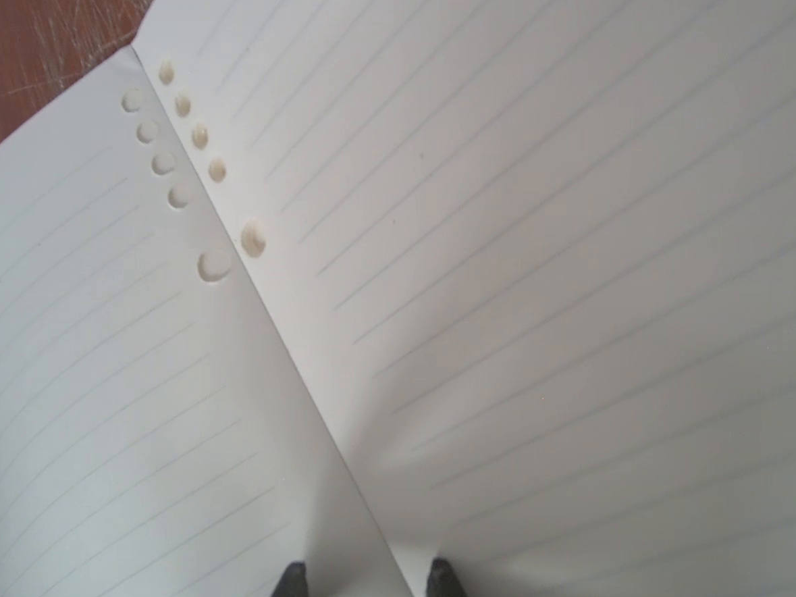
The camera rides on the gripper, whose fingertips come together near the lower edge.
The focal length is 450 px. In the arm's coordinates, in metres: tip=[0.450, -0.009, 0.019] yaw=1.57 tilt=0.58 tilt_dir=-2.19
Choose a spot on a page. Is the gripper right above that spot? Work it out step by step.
Page: pixel (148, 473)
Spot straight below the gripper: (386, 585)
Gap right in the image ≈ -0.063 m
Gap up in the image ≈ 0.014 m
Image right, in the arm's axes = (cos(yaw), sin(yaw)) = (cos(1.57), sin(1.57)) = (0.001, 1.000)
Image up, in the arm's axes = (-sin(yaw), cos(yaw)) = (-1.000, 0.001)
Move = gap right · image right + gap up · image up = -0.063 · (0.001, 1.000) + 0.014 · (-1.000, 0.001) = (-0.014, -0.063) m
New position = tip + move = (0.450, -0.009) + (-0.014, -0.063) = (0.436, -0.072) m
Length of the move = √((-0.014)² + (-0.063)²) = 0.065 m
Lined up (within 0.02 m)? 0.065 ≥ 0.02, so no
